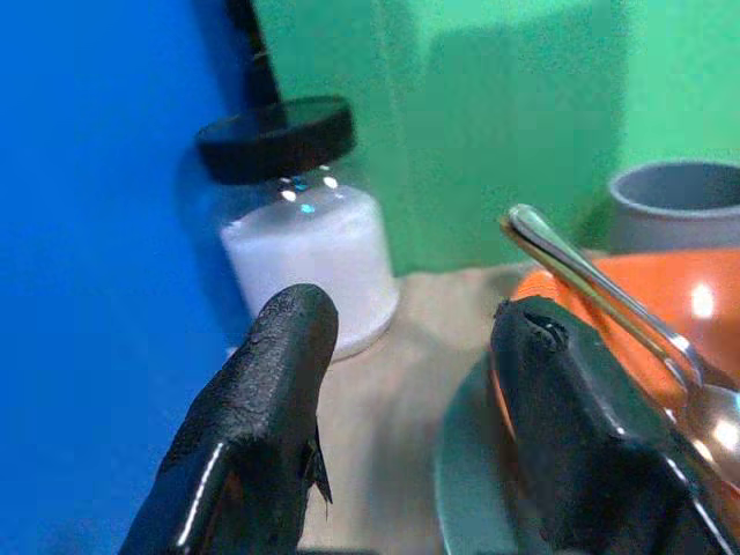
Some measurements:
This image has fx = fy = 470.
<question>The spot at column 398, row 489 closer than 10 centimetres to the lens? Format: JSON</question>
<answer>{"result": false}</answer>
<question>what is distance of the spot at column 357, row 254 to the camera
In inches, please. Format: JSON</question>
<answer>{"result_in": 12.2}</answer>
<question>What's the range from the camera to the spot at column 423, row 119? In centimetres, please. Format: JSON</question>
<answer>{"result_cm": 34.1}</answer>
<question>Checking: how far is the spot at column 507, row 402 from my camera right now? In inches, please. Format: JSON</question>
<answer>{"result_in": 3.6}</answer>
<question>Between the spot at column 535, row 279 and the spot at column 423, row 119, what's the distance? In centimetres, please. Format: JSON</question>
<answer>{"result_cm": 15.1}</answer>
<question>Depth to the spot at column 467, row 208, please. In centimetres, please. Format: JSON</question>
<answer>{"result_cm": 37.5}</answer>
